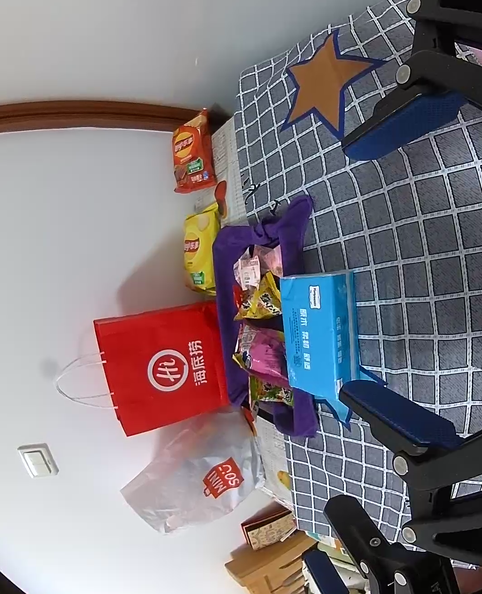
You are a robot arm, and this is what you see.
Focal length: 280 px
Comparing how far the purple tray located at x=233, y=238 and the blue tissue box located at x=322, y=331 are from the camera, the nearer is the blue tissue box.
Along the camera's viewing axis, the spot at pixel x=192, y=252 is 60 centimeters out.
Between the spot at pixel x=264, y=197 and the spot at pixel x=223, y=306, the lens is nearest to the spot at pixel x=264, y=197.
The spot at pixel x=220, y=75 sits 48 centimeters from the camera.
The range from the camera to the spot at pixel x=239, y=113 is 46 centimeters.
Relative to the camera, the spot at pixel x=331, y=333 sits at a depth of 31 centimeters.
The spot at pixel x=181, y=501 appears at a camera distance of 44 centimeters.
